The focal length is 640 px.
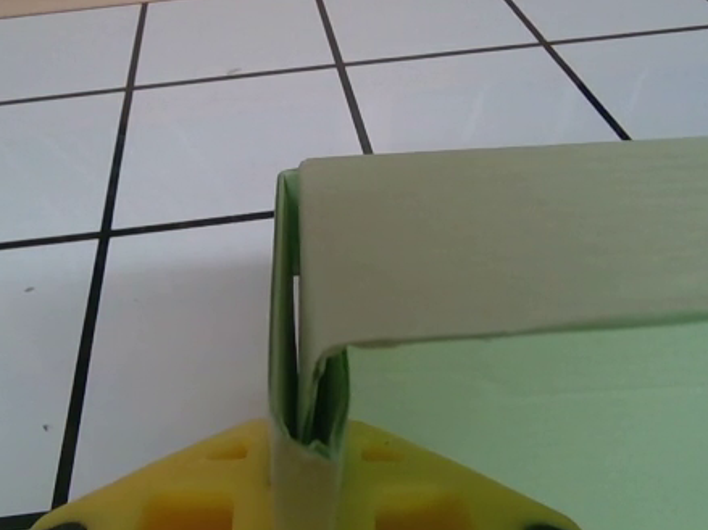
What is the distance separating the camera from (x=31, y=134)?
26.1cm

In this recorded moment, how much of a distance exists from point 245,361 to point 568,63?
20.9cm

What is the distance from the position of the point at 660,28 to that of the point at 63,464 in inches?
12.68

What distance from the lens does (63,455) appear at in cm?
16.0

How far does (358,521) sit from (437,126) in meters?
0.215

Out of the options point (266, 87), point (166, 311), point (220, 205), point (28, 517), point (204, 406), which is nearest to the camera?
point (28, 517)

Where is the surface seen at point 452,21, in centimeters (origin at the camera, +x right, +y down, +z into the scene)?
(5.1, -12.6, 32.6)

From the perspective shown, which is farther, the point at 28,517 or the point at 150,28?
the point at 150,28

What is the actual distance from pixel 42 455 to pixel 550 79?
9.69 inches

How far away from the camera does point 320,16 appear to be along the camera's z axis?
1.097 ft

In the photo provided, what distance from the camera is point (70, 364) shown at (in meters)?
0.180

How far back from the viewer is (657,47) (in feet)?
0.998

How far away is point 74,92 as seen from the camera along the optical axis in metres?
0.284

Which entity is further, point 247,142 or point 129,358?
point 247,142

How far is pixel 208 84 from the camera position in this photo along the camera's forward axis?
28.7cm

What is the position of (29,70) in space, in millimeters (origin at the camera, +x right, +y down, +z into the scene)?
(-163, -98, 301)

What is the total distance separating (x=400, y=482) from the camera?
73mm
